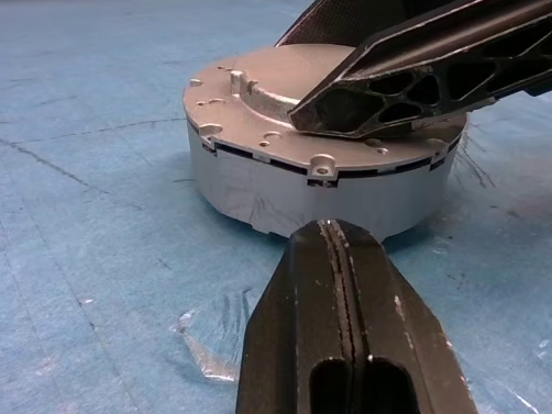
Prompt: Need depth of the lid seen at <269, 93> from the camera. A rough figure will do. Tell me briefly.
Response: Looks like 13 centimeters.

Prompt: Out of the point at <9, 234> and the point at <501, 200>, which one is the farther away? Answer in a sentence.
Response: The point at <501, 200> lies farther out.

Prompt: Could you check which is nearer to the camera, the point at <198, 179> or the point at <131, 358>? Answer in a sentence.
Response: The point at <131, 358> is closest.

